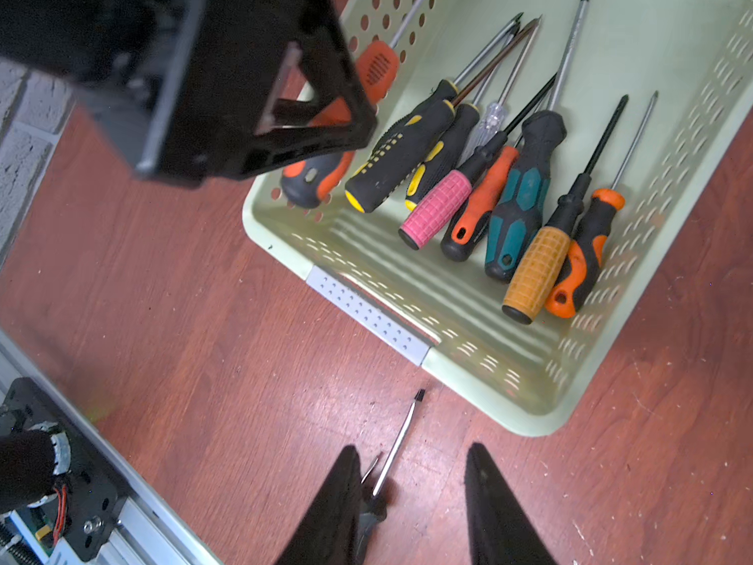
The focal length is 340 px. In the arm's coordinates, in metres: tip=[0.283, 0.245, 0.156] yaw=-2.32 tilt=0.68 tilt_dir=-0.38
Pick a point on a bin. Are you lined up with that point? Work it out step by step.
Bin: at (470, 379)
Going straight down, the gripper lands at: (481, 388)
Gap right in the image ≈ 0.005 m, after correcting for the viewing angle (in raw pixels, the point is left of the landing spot)
Gap up in the image ≈ 0.015 m
Image right, in the arm's axes = (cos(yaw), sin(yaw)) = (cos(-2.32), sin(-2.32)) = (-0.681, -0.732)
Image up, in the arm's axes = (-sin(yaw), cos(yaw)) = (0.732, -0.681)
Move = gap right × image right + gap up × image up = 0.005 × (-0.681, -0.732) + 0.015 × (0.732, -0.681) = (0.008, -0.014) m
Target = tip + move = (0.283, 0.245) + (0.008, -0.014) = (0.291, 0.231) m
Distance to move = √(0.008² + (-0.014)²) = 0.016 m
Lined up (within 0.02 m)? 0.016 < 0.02, so yes
